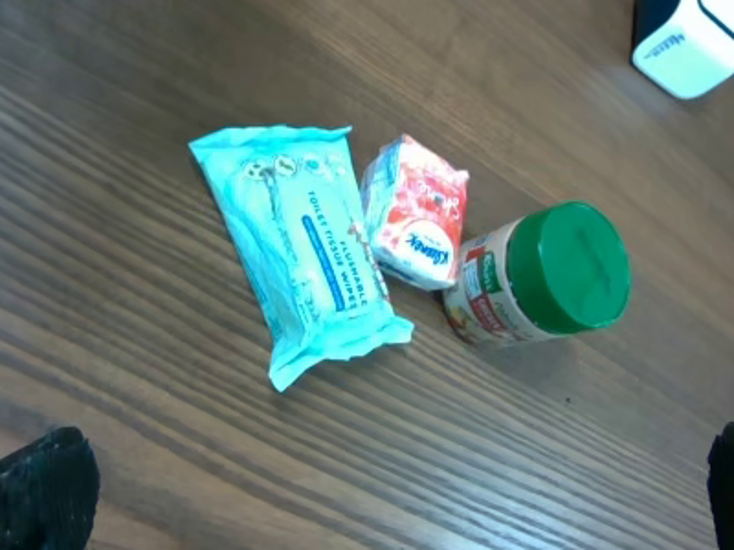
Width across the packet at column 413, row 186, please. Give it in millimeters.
approximately 54 millimeters
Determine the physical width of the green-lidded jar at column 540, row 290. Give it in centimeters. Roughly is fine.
approximately 6 centimeters
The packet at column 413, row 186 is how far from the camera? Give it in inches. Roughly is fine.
approximately 13 inches
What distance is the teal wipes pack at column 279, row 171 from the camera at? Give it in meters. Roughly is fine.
approximately 0.28 meters
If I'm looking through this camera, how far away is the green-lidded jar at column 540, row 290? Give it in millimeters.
approximately 285 millimeters
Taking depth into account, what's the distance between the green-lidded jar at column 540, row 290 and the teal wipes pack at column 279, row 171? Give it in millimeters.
approximately 137 millimeters
